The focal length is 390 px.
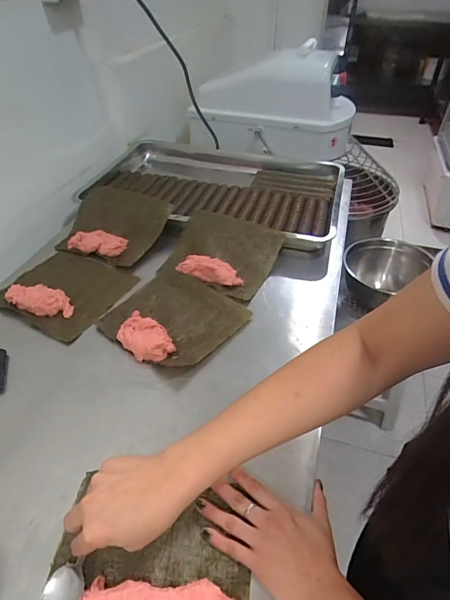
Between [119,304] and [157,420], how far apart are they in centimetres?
23.4

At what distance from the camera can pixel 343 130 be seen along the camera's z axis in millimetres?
1203

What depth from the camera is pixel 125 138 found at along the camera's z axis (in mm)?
1131

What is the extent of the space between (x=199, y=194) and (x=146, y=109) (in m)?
0.388

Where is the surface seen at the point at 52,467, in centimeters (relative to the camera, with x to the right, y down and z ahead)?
(-21.1, 20.5, 47.6)

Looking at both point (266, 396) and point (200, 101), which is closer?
point (266, 396)

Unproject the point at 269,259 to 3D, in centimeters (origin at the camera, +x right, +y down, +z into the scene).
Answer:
(8.5, -7.9, 75.0)

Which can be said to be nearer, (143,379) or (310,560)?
(310,560)

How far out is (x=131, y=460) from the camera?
362 millimetres

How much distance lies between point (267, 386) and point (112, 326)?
364mm

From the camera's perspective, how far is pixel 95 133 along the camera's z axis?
1.045 meters

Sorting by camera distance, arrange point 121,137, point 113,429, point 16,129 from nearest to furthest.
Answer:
point 113,429, point 16,129, point 121,137

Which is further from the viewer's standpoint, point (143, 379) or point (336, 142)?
point (336, 142)

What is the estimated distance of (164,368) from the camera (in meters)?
0.551

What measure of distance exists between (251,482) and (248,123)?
109.1cm

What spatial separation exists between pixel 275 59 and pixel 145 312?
894mm

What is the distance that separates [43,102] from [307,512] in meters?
0.992

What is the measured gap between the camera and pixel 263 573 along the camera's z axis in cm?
37.7

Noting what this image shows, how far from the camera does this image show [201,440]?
1.124 ft

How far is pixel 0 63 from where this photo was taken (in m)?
0.765

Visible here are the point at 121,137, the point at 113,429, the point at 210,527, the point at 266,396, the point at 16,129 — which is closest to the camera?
the point at 266,396

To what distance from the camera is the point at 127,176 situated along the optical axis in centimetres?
100.5

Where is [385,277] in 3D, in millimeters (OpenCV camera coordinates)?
(492, -68, 1193)
